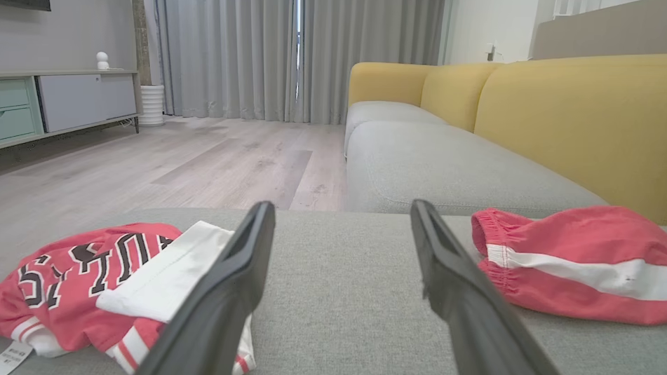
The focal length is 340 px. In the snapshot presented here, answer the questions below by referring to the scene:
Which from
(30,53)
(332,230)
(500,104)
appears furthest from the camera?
(30,53)

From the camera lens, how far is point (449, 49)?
321.9 centimetres

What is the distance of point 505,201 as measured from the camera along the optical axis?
0.706 meters

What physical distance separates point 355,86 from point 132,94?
5.866ft

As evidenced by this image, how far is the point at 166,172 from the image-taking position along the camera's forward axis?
1882 mm

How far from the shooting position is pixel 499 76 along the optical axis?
59.15 inches

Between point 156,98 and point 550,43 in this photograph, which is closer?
point 550,43

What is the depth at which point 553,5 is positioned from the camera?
1.700m

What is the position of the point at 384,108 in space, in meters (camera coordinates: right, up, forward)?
(0.338, 0.522, 2.240)

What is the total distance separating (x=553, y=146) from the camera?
41.15 inches

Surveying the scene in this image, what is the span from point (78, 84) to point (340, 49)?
239.6 cm

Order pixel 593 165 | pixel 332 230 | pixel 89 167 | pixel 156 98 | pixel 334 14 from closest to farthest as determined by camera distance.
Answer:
pixel 332 230 → pixel 593 165 → pixel 89 167 → pixel 156 98 → pixel 334 14

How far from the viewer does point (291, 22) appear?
3552 mm

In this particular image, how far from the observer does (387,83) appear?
9.351ft

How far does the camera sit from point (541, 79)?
1.162 m

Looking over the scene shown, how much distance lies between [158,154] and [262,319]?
2.251m

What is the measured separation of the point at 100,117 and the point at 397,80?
7.295 ft

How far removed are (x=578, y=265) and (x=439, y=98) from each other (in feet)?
7.105

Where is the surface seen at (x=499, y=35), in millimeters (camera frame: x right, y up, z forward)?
(1069, 984, 2155)

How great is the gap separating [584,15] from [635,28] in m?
0.312

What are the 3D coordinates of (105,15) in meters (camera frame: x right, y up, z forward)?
(-1.899, 1.440, 2.813)

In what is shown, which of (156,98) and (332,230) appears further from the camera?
(156,98)

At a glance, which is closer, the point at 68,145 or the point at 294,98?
the point at 68,145
